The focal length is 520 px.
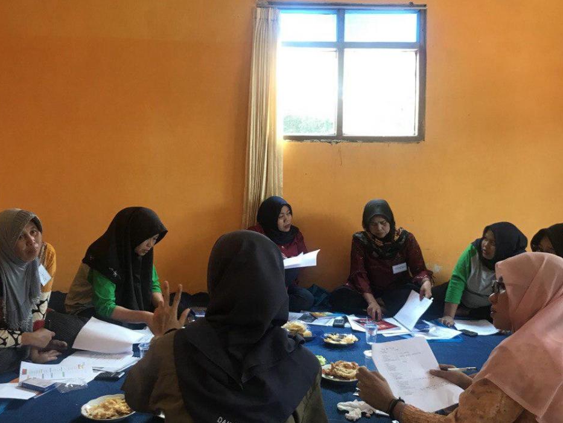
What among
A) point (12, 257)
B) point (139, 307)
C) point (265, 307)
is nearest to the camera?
point (265, 307)

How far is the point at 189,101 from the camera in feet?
14.6

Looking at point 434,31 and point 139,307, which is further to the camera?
point 434,31

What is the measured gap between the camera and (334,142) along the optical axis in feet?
14.8

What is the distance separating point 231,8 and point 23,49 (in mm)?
1775

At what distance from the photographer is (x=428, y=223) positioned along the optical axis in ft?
14.8

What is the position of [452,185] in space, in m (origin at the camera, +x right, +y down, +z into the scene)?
(1.48, -0.23, 4.51)

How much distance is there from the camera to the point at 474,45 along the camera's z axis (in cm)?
444

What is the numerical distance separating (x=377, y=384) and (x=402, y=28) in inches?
143

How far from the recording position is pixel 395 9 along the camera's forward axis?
443 centimetres

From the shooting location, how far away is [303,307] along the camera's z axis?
3.97m

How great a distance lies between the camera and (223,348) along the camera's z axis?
1.24m

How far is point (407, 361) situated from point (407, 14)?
354 centimetres

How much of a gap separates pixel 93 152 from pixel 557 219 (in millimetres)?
4029

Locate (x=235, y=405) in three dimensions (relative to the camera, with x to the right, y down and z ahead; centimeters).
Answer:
(-10, 44, 118)

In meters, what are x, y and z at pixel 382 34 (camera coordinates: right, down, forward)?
(0.87, -1.51, 4.46)

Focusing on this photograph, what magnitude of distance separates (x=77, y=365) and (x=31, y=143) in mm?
2519

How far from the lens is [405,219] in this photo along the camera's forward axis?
4529 mm

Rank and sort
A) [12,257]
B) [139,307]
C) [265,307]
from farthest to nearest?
[139,307] → [12,257] → [265,307]

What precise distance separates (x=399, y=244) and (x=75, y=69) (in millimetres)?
3063

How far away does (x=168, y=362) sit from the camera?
127cm

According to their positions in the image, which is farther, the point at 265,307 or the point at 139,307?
the point at 139,307
